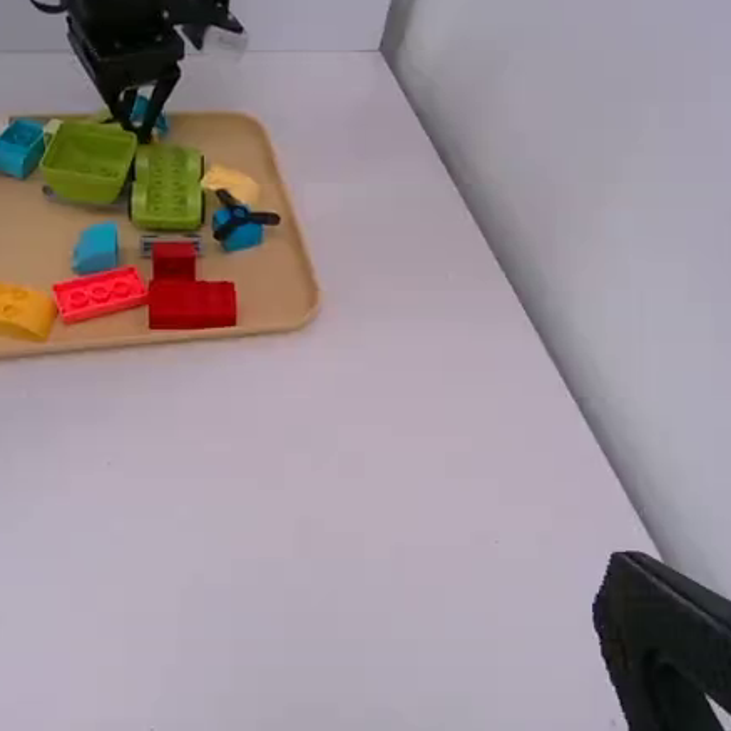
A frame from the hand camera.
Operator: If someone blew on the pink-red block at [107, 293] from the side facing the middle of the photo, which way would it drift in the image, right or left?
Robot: left
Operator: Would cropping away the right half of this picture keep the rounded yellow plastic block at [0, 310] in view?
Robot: yes
